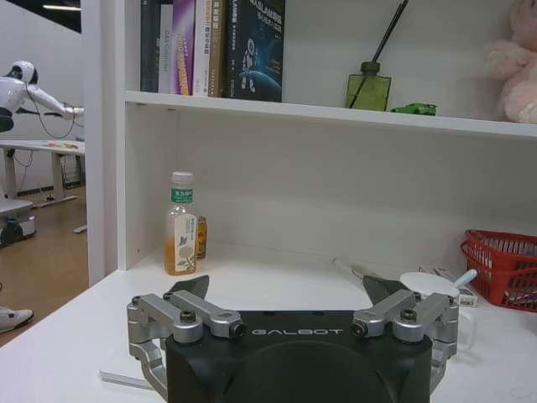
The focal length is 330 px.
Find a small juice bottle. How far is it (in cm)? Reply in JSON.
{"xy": [181, 220], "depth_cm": 63.6}
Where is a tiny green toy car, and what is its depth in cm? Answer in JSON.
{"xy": [428, 109], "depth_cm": 53.0}
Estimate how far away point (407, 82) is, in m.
0.740
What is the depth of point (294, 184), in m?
0.820
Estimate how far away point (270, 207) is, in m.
0.841
